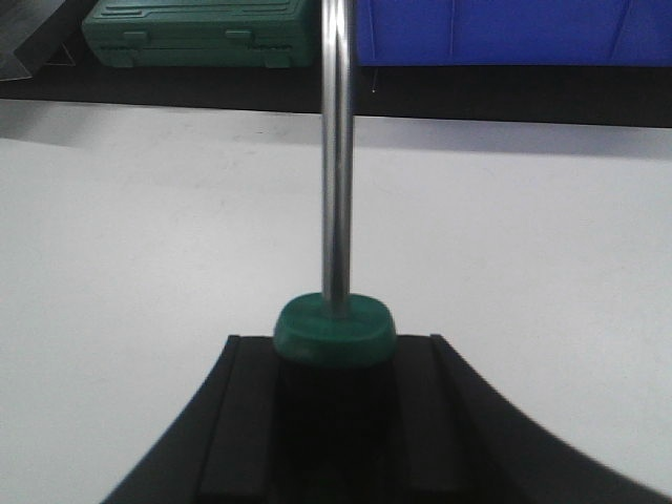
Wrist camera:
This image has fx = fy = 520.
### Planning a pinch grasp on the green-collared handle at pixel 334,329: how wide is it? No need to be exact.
0.01 m.

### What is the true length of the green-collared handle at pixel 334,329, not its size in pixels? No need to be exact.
0.02 m.

